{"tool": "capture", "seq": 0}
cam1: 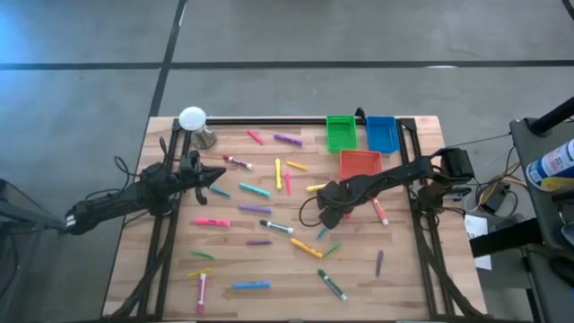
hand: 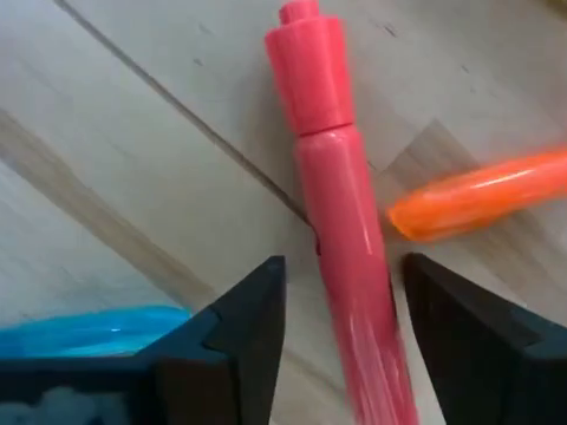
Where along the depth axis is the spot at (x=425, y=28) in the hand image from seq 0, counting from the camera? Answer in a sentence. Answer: By my estimate, the spot at (x=425, y=28) in the hand image from seq 0 is 0.089 m from the camera.
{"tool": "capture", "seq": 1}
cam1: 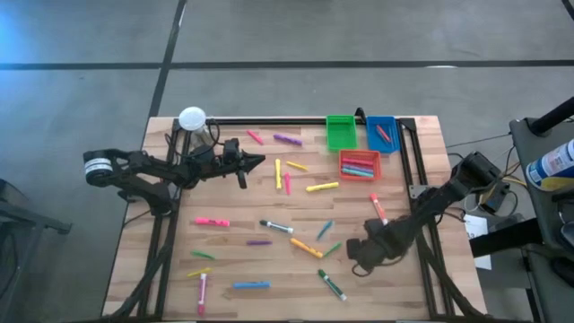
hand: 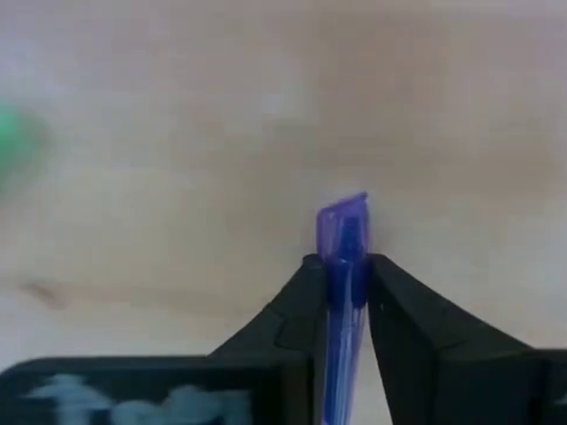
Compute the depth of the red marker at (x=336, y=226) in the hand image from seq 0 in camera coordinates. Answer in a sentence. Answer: The distance between the camera and the red marker at (x=336, y=226) in the hand image from seq 0 comes out to 0.091 m.
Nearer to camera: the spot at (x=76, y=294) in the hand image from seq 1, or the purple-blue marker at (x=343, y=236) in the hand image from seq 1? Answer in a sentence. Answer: Looking at the spot at (x=76, y=294) in the hand image from seq 1 and the purple-blue marker at (x=343, y=236) in the hand image from seq 1, the camera sits closer to the purple-blue marker at (x=343, y=236) in the hand image from seq 1.
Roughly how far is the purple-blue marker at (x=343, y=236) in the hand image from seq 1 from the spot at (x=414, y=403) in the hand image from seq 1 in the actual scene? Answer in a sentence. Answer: The Euclidean distance from the purple-blue marker at (x=343, y=236) in the hand image from seq 1 to the spot at (x=414, y=403) in the hand image from seq 1 measures 0.043 m.
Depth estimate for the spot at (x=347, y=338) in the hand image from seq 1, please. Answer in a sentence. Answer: From the lens, the spot at (x=347, y=338) in the hand image from seq 1 is about 0.105 m away.
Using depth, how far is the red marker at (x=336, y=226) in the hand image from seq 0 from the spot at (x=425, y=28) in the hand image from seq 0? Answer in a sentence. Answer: Taking depth into account, the red marker at (x=336, y=226) in the hand image from seq 0 and the spot at (x=425, y=28) in the hand image from seq 0 are 0.052 m apart.
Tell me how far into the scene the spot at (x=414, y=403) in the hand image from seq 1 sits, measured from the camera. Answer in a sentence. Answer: The spot at (x=414, y=403) in the hand image from seq 1 sits 0.070 m from the camera.
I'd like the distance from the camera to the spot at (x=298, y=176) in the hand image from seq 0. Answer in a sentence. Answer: Relative to the camera, the spot at (x=298, y=176) in the hand image from seq 0 sits at a depth of 0.101 m.
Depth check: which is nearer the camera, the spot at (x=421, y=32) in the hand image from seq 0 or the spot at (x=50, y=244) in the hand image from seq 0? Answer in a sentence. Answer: For the spot at (x=421, y=32) in the hand image from seq 0 versus the spot at (x=50, y=244) in the hand image from seq 0, closer to the camera is the spot at (x=421, y=32) in the hand image from seq 0.
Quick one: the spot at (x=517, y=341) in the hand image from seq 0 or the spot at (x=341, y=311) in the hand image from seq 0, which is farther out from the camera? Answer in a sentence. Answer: For the spot at (x=341, y=311) in the hand image from seq 0 versus the spot at (x=517, y=341) in the hand image from seq 0, the deeper object is the spot at (x=341, y=311) in the hand image from seq 0.
